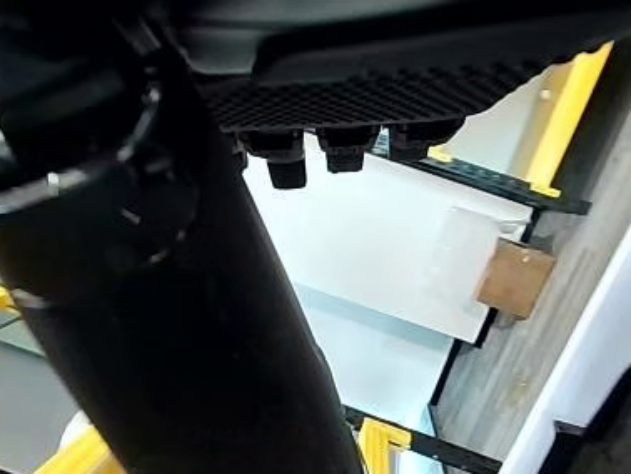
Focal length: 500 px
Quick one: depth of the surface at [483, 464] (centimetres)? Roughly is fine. The surface at [483, 464] sits 89 centimetres from the camera.
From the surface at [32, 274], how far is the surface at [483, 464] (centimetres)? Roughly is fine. The direct distance between the surface at [32, 274] and the surface at [483, 464] works out to 100 centimetres.
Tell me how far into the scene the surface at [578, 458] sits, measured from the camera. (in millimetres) The distance between the lens and the surface at [578, 458] is 444 millimetres.
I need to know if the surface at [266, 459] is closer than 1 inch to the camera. no
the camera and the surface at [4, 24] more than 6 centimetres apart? no
